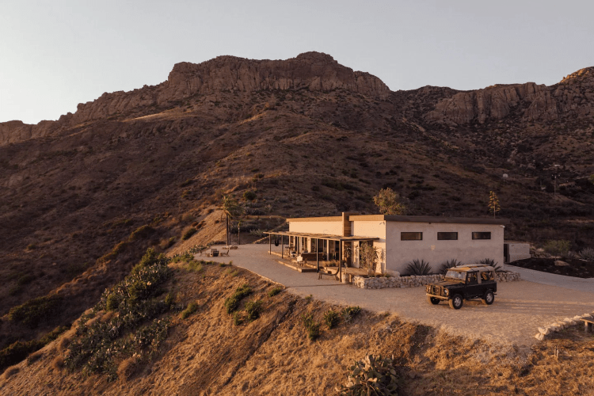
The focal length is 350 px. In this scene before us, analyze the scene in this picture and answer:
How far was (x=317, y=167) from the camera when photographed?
70062 millimetres

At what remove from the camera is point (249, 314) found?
16.9 meters

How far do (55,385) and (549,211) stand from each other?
216ft

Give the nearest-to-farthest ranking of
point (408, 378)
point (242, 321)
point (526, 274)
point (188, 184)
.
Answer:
point (408, 378) < point (242, 321) < point (526, 274) < point (188, 184)

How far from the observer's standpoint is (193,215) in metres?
52.1

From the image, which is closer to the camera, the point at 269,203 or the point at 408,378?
the point at 408,378

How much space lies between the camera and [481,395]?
29.7 feet

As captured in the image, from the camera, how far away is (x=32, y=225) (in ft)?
189

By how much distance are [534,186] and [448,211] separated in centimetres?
2875

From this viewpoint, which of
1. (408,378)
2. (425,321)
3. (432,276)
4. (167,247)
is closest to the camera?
(408,378)

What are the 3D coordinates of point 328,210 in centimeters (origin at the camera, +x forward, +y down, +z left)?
(4841, 170, -432)

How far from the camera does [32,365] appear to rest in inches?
838

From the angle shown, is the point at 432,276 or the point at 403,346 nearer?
the point at 403,346

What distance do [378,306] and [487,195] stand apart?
56.1m

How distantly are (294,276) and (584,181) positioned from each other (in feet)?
250

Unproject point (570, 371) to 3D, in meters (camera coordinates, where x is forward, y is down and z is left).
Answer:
(9.24, 4.58, -7.21)

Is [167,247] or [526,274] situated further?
[167,247]

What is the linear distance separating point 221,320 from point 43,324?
22.8 meters

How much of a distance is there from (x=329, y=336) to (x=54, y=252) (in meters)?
47.0

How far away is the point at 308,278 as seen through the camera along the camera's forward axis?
22219mm

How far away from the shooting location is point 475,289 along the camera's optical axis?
16.1 m

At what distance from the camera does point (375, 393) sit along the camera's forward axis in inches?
388

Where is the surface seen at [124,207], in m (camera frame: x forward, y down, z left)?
(63.31, 1.79, 31.11)
